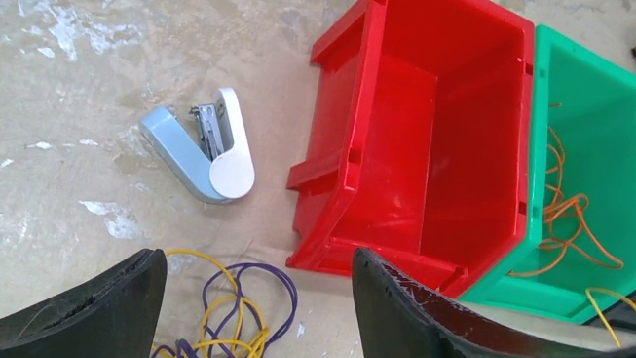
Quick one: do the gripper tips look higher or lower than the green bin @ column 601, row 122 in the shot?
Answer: lower
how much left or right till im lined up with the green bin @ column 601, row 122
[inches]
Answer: right by 10.2 inches
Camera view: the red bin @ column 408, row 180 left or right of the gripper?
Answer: right
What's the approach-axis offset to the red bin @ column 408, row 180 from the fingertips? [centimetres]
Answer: approx. 12.9 centimetres
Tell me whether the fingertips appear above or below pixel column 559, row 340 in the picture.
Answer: above
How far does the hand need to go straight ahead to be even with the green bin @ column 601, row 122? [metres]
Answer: approx. 0.173 metres
